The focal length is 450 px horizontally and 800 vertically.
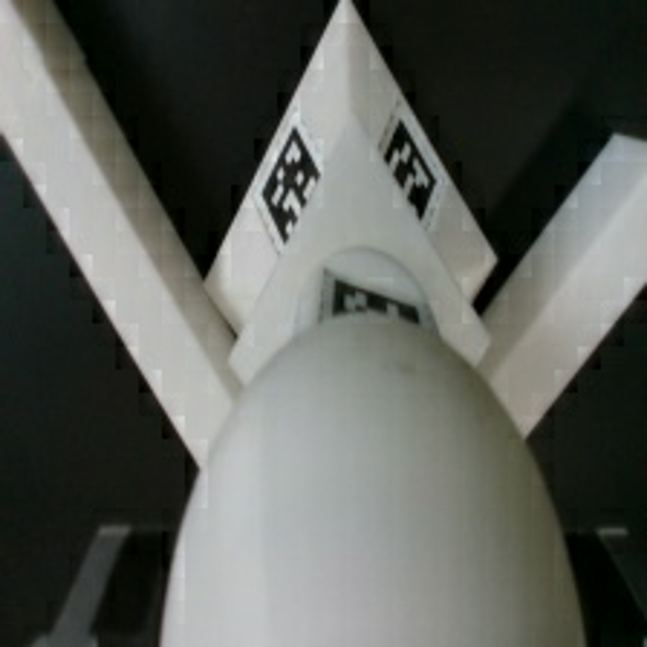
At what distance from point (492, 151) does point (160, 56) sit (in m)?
0.134

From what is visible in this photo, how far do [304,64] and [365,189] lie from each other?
0.068 meters

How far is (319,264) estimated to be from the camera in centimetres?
13.0

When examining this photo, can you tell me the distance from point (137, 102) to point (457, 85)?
0.418 ft

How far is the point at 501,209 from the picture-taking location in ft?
0.621

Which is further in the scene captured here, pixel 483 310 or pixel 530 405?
pixel 483 310

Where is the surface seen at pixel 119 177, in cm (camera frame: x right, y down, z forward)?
(-7.6, -2.9, 16.8)

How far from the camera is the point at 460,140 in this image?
18.5 centimetres

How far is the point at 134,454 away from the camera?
207 mm

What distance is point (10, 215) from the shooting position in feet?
0.622

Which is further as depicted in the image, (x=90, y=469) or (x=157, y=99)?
(x=90, y=469)

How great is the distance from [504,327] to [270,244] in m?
0.089

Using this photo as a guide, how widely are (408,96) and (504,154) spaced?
4.1 centimetres

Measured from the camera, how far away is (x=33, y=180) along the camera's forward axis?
6.27 inches

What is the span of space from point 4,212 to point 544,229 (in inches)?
8.80

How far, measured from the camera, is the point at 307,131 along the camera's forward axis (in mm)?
169

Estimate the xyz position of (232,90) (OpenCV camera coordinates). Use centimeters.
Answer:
(-3.8, -5.1, 18.2)

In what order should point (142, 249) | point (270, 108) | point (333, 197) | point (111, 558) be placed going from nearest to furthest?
point (111, 558) < point (333, 197) < point (142, 249) < point (270, 108)

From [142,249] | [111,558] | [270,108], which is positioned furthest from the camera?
[270,108]

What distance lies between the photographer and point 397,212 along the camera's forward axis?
0.127m

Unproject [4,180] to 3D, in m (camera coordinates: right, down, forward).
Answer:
(-0.133, -0.032, 0.187)

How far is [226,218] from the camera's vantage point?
7.47 inches

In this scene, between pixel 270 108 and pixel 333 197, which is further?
pixel 270 108
